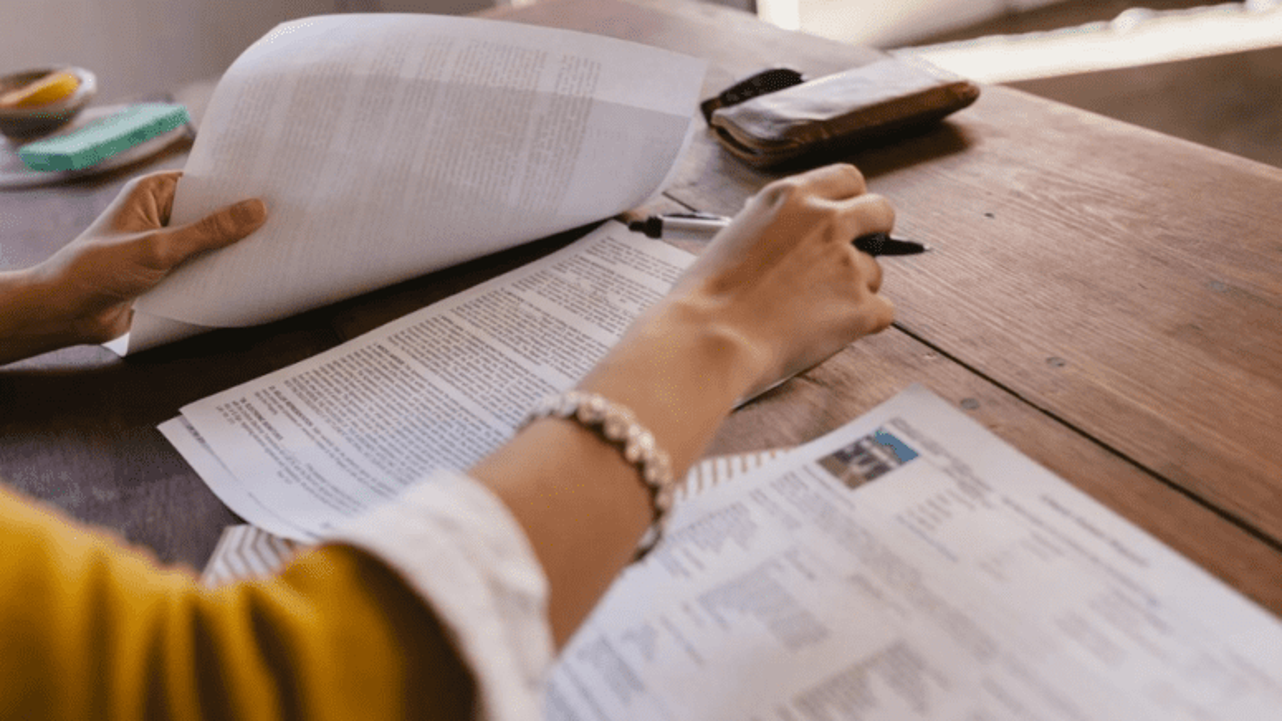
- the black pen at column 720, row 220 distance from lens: 56.5 centimeters
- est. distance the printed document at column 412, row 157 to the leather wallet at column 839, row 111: 21.2 centimeters
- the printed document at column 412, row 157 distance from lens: 56.3 centimeters
